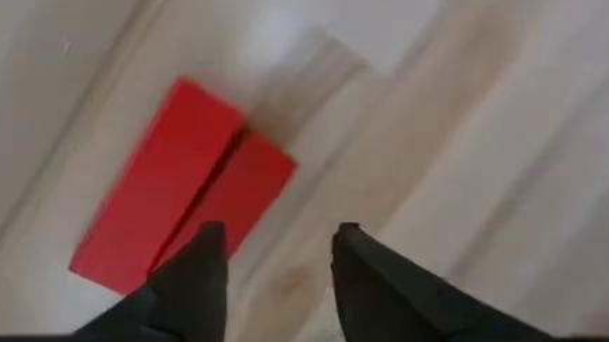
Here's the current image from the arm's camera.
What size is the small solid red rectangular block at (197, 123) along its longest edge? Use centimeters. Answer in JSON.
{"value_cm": 8.9}
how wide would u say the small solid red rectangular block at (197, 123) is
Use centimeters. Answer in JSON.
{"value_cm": 2.9}
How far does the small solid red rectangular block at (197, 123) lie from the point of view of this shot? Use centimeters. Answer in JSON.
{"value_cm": 17.5}
